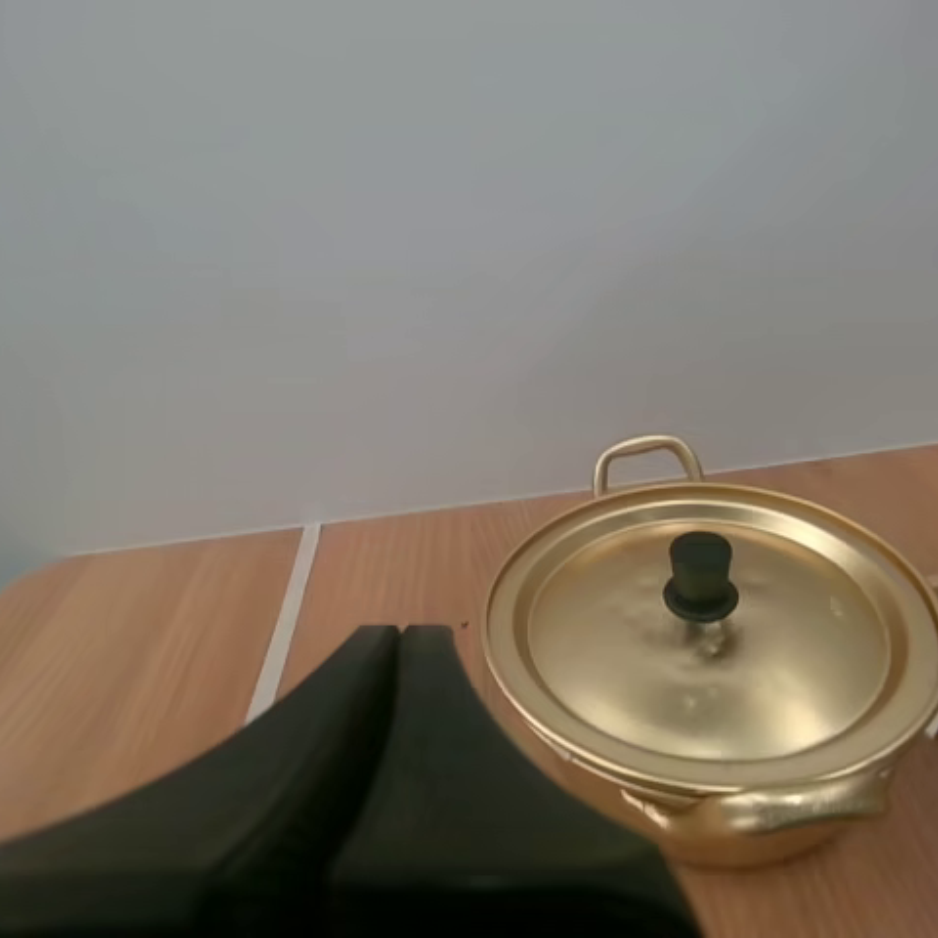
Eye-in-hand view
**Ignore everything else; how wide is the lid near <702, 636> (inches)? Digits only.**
6.6

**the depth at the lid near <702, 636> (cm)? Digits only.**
27.9

